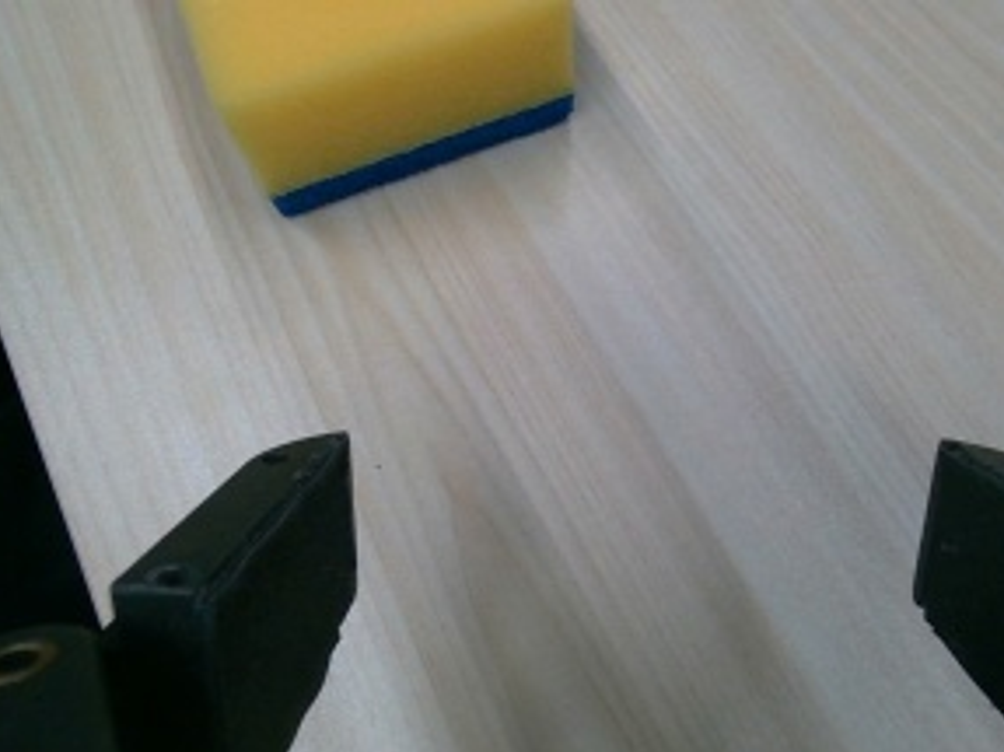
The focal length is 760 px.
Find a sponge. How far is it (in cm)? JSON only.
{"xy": [365, 89], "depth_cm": 14.1}
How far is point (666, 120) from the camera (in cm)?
17.4
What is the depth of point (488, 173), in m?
0.170
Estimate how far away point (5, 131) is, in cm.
17.7
